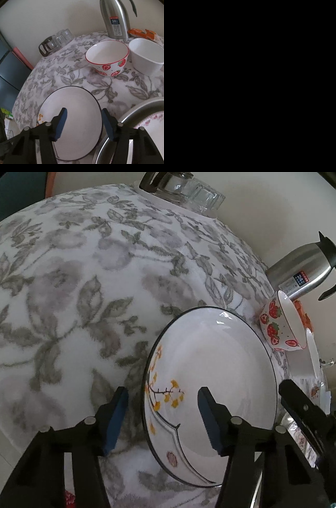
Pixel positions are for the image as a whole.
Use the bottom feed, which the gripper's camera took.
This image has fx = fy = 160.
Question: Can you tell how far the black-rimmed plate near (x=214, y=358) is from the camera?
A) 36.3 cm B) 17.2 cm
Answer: B) 17.2 cm

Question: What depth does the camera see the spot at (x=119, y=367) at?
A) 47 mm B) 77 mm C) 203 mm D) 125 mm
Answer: D) 125 mm

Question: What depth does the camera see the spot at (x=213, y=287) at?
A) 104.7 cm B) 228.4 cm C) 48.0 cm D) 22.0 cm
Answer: D) 22.0 cm

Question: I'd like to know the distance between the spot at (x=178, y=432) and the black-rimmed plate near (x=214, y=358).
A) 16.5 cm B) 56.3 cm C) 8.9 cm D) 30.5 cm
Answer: C) 8.9 cm

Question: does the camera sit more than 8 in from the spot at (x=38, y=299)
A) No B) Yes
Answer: A) No

